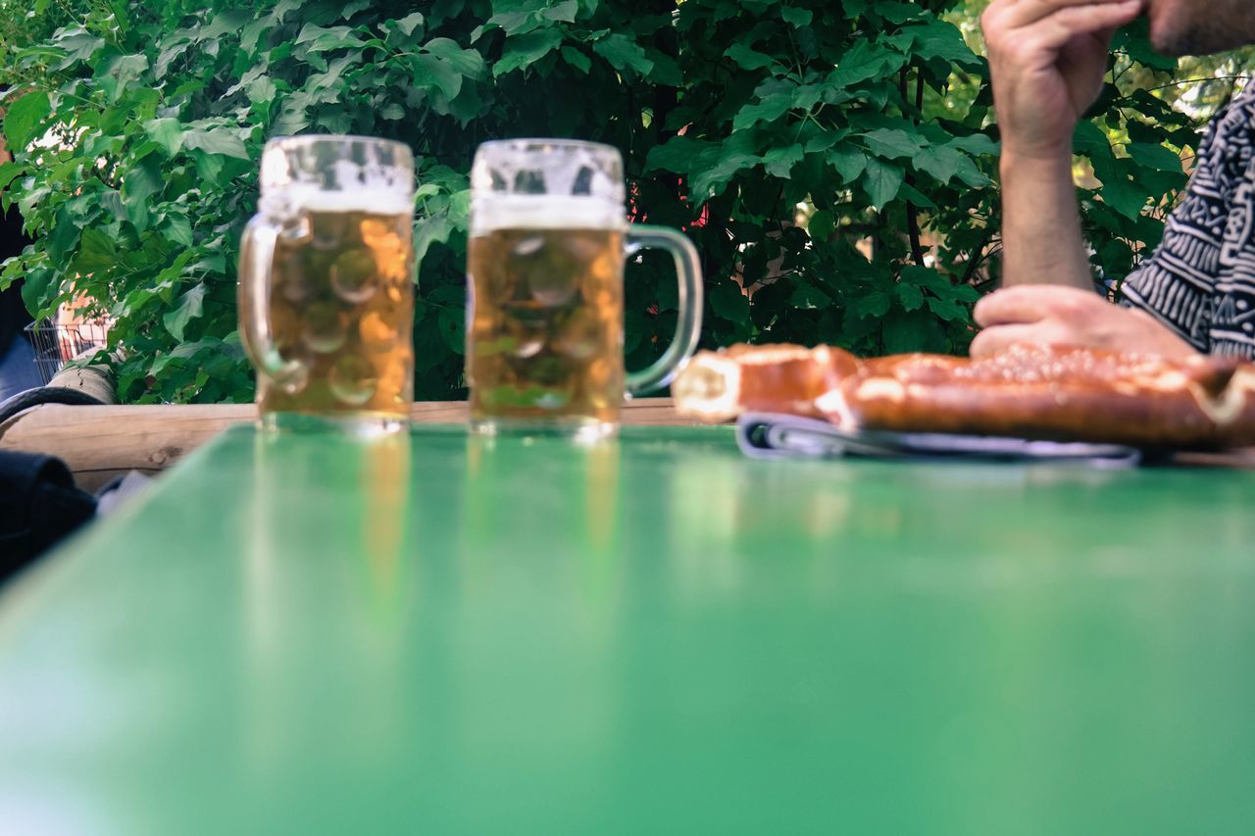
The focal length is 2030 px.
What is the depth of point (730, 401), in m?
1.41
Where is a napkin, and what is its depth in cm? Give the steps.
Position in the image: (906, 443)
Edge pixels: (737, 432), (1139, 459)
Span in the image = sqrt((1139 - 737)**2 + (459 - 432)**2) = 403 px
Actual span ~ 26.1 cm
Distance from the camera = focal length * actual span / span in the image = 2030 * 26.1 / 403 = 131.5 cm
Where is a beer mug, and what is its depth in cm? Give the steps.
Position in the image: (560, 290)
Edge pixels: (552, 139), (568, 433)
Span in the image = sqrt((568 - 552)**2 + (433 - 139)**2) = 294 px
Actual span ~ 20.3 cm
Distance from the camera = focal length * actual span / span in the image = 2030 * 20.3 / 294 = 140.2 cm
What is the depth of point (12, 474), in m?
1.44
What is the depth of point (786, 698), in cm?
72.7
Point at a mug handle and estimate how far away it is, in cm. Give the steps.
Position in the image: (260, 307)
Edge pixels: (254, 216), (280, 388)
Span in the image = sqrt((280 - 254)**2 + (388 - 216)**2) = 174 px
Actual span ~ 11.5 cm
Distance from the camera = focal length * actual span / span in the image = 2030 * 11.5 / 174 = 134.2 cm
